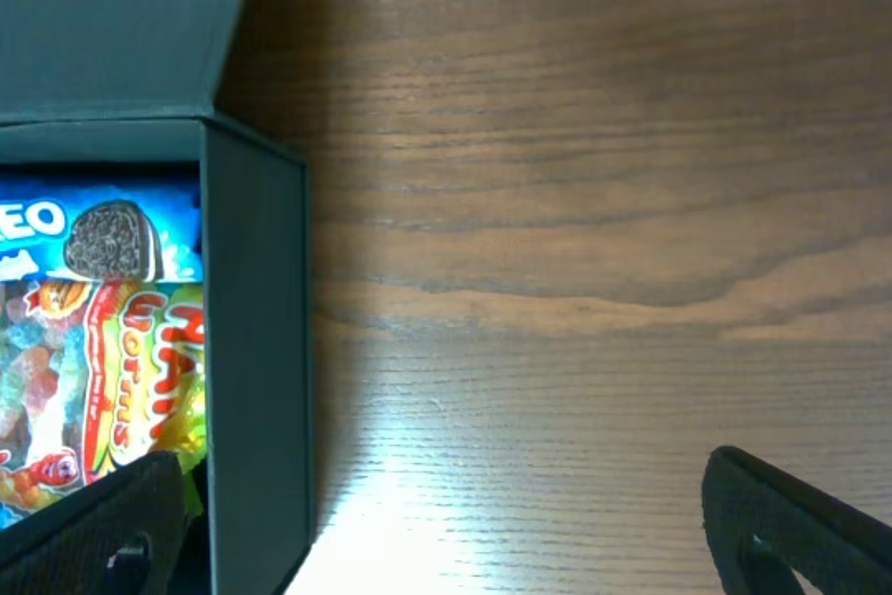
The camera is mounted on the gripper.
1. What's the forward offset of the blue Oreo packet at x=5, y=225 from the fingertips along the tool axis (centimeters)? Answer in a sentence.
In the gripper's forward direction, the gap from the tips to the blue Oreo packet at x=5, y=225 measures 13.0 cm.
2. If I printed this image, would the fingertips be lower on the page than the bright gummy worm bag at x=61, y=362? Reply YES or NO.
YES.
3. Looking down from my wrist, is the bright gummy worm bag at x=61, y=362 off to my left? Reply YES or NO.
YES
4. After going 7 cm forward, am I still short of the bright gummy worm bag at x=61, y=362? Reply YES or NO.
YES
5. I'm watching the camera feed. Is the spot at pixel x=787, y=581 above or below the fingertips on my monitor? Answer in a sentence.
The spot at pixel x=787, y=581 appears below the fingertips in the shot.
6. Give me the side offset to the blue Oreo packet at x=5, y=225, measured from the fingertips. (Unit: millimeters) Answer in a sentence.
Centering the tool tip on the blue Oreo packet at x=5, y=225 calls for a sideways translation of 171 mm left.
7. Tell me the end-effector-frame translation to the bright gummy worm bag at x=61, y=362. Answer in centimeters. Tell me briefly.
Shift 16.3 cm left, 5.1 cm down and 12.4 cm forward.
